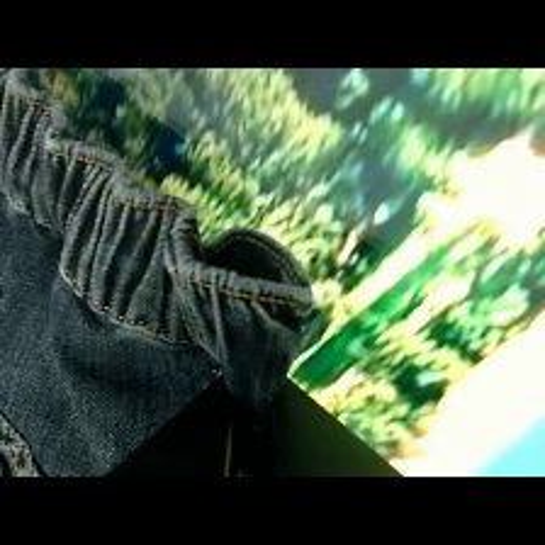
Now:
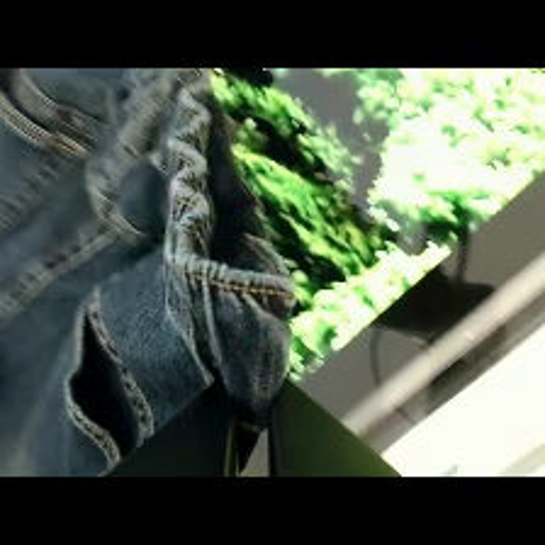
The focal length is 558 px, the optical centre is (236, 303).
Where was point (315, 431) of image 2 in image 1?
on the gripper
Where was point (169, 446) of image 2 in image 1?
on the gripper
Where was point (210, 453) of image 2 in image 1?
on the gripper
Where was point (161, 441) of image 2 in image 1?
on the gripper
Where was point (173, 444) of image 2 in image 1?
on the gripper
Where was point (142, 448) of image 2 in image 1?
on the gripper
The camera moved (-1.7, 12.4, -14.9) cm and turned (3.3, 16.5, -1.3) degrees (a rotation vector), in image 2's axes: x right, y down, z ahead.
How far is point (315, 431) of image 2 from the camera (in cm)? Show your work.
In image 1: it moves with the camera, so can't triangulate
Estimated depth ≈ 14.1 cm
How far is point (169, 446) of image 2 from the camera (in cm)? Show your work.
In image 1: it moves with the camera, so can't triangulate
Estimated depth ≈ 13.2 cm
